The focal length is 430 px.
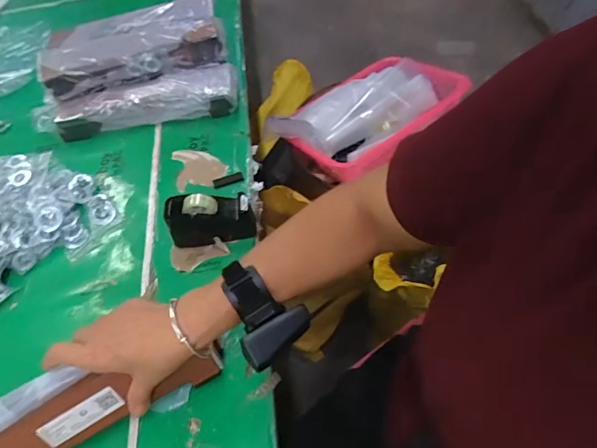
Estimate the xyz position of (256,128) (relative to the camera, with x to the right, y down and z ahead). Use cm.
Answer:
(-11.5, -26.4, 119.3)

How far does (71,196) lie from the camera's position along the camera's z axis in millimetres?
649

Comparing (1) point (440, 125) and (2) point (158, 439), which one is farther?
(2) point (158, 439)

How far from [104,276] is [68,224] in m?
0.107

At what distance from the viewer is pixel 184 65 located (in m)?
0.741

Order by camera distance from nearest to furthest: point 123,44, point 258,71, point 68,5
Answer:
point 123,44 < point 68,5 < point 258,71

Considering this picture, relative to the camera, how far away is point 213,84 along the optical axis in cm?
72.2

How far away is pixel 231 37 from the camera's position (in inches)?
32.26

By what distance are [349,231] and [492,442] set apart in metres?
0.200

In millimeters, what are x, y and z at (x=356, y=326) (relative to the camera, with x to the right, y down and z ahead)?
(152, 268, 1119)

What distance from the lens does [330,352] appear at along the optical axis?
3.588 ft

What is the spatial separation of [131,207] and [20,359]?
9.49 inches

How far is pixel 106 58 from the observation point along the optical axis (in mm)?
714

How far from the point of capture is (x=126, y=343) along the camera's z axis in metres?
0.398

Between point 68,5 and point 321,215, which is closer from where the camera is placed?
point 321,215

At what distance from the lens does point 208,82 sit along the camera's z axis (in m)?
0.724

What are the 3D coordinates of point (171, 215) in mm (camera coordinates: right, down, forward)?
(-168, -12, 574)

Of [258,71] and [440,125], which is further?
[258,71]

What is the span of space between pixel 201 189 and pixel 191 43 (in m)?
0.261

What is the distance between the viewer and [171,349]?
1.315 ft

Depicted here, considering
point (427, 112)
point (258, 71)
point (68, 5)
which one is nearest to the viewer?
point (427, 112)

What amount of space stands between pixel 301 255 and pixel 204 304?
4.00 inches

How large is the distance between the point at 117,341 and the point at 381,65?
2.550 feet
